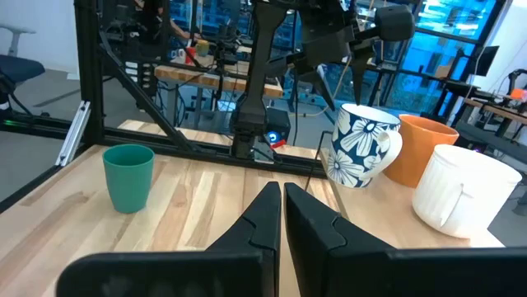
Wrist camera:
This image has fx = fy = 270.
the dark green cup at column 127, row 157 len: 117 millimetres
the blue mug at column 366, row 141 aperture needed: 88 millimetres
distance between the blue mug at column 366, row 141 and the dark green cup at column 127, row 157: 396 millimetres
